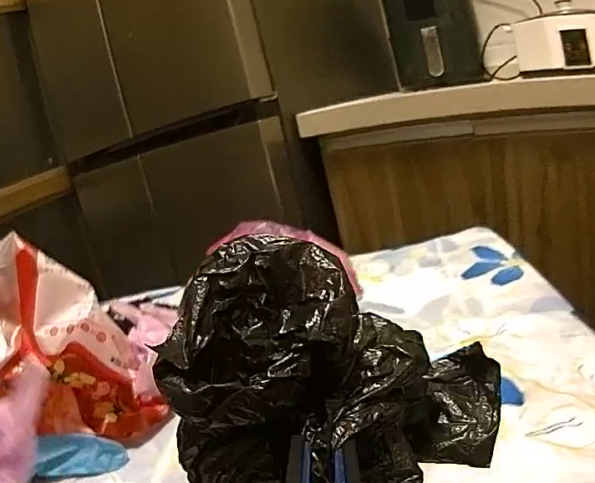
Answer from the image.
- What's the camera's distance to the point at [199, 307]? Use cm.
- About 12.7 centimeters.
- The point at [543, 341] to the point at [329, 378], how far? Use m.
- About 0.249 meters.
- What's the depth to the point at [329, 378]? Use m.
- About 0.125 meters.
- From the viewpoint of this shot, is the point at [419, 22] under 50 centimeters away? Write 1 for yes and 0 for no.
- 0
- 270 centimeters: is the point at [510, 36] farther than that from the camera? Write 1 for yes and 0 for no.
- 0
